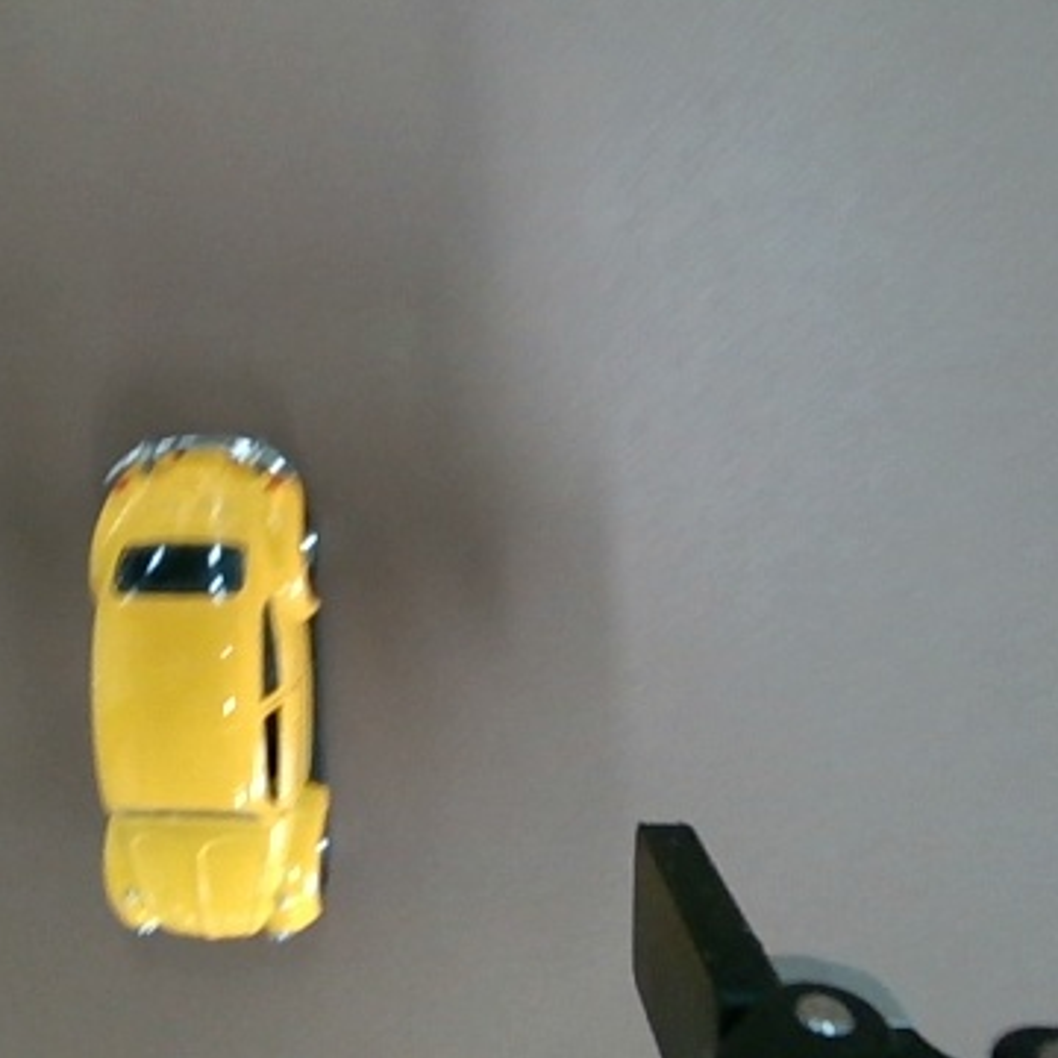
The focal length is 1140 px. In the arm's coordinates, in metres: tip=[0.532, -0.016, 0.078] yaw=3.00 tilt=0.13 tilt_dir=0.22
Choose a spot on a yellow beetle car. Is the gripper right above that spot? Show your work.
Yellow beetle car: at (210, 786)
Going straight down, the gripper lands at: (373, 648)
Offset right in the image ≈ -0.027 m
Offset up in the image ≈ -0.016 m
Image right, in the arm's axes = (cos(yaw), sin(yaw)) = (cos(3.00), sin(3.00)) = (-0.990, 0.141)
Image up, in the arm's axes = (-sin(yaw), cos(yaw)) = (-0.141, -0.990)
Move = offset right × image right + offset up × image up = -0.027 × (-0.990, 0.141) + (-0.016) × (-0.141, -0.990) = (0.029, 0.012) m
Target = tip + move = (0.532, -0.016) + (0.029, 0.012) = (0.561, -0.004) m
Distance to move = √(0.029² + 0.012²) = 0.031 m
Lined up (within 0.02 m)? 0.031 ≥ 0.02, so no
